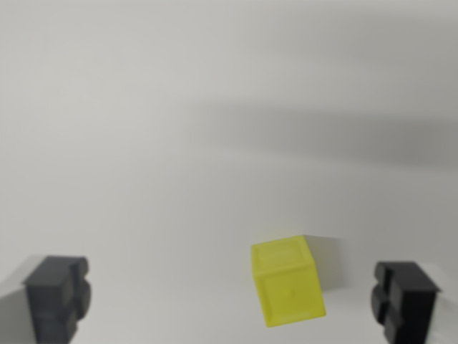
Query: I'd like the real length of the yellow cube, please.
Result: I'd put the yellow cube at 7.3 cm.
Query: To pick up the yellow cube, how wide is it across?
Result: Probably around 5.2 cm.
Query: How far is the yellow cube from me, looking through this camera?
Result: That's 30.7 cm.
